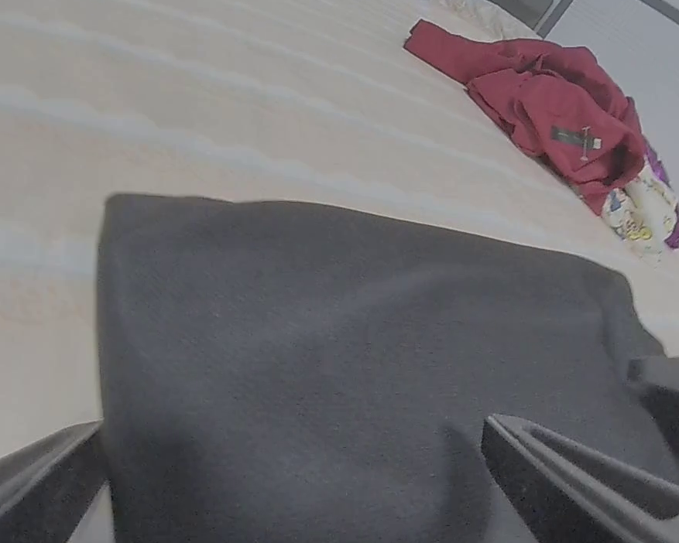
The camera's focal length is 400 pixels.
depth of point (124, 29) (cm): 19.4
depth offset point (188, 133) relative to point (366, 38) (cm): -24.1
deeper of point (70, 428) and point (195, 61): point (195, 61)
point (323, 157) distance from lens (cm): 20.9
